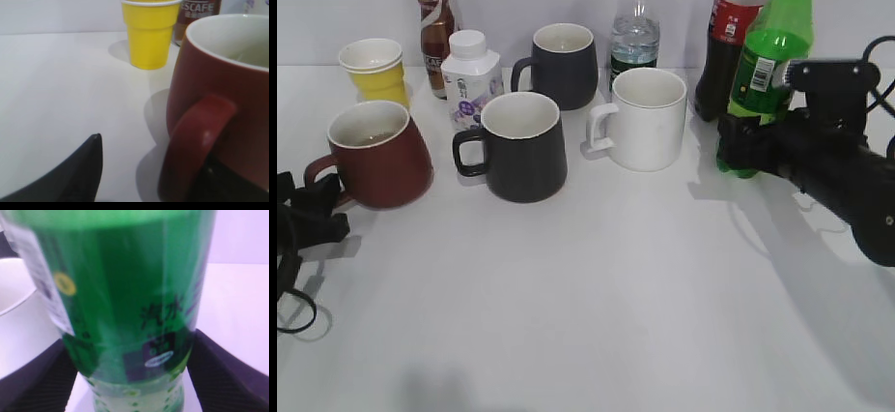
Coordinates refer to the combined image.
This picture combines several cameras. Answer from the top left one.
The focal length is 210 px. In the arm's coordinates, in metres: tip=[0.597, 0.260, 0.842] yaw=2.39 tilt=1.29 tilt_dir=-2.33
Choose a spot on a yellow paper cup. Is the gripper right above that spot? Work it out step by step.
Yellow paper cup: at (149, 34)
Going straight down, the gripper lands at: (137, 179)
Offset right in the picture ≈ 0.012 m
Offset up in the picture ≈ 0.137 m
Picture right, in the arm's axes = (cos(yaw), sin(yaw)) = (cos(2.39), sin(2.39)) = (-0.731, 0.683)
Picture up, in the arm's axes = (-sin(yaw), cos(yaw)) = (-0.683, -0.731)
Move = offset right × picture right + offset up × picture up = 0.012 × (-0.731, 0.683) + 0.137 × (-0.683, -0.731) = (-0.102, -0.092) m
Goal = tip + move = (0.597, 0.260) + (-0.102, -0.092) = (0.495, 0.168) m
Length of the move = √((-0.102)² + (-0.092)²) = 0.137 m
Lined up (within 0.02 m)? 0.137 ≥ 0.02, so no
